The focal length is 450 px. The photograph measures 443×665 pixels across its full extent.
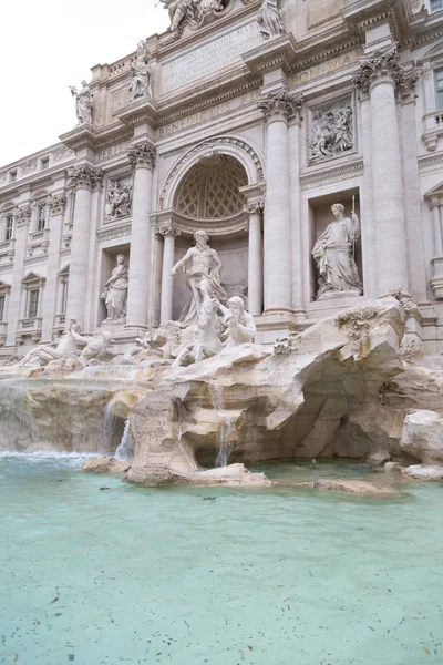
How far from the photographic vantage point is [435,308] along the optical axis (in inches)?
459

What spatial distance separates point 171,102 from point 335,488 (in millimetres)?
15963

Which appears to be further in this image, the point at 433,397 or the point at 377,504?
the point at 433,397

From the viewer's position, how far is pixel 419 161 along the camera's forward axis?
12484 millimetres

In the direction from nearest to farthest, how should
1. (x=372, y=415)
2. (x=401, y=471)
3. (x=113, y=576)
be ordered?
(x=113, y=576) < (x=401, y=471) < (x=372, y=415)

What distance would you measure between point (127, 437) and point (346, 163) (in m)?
10.3

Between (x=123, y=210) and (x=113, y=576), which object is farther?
(x=123, y=210)

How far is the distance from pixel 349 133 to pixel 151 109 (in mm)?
7693

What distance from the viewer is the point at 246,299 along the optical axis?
15.8m

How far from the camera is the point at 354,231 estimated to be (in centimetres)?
1295

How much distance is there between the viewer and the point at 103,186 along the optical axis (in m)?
19.2

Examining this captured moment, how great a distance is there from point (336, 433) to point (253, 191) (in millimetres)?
9342

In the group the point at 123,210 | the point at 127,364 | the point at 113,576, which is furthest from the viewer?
the point at 123,210

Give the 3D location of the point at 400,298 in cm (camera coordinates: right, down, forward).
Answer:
(307, -58, 774)

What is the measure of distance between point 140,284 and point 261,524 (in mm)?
13427

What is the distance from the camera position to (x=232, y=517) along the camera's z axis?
13.4 feet

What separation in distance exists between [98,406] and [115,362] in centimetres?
616

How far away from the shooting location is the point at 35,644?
2072mm

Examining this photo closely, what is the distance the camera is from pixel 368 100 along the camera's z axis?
13.1m

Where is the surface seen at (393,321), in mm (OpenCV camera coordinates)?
(2694, -165, 7062)

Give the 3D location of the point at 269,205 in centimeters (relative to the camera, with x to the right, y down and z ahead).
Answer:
(148, -389, 1385)

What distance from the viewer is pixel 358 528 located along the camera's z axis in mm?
3766

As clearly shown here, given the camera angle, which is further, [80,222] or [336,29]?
[80,222]
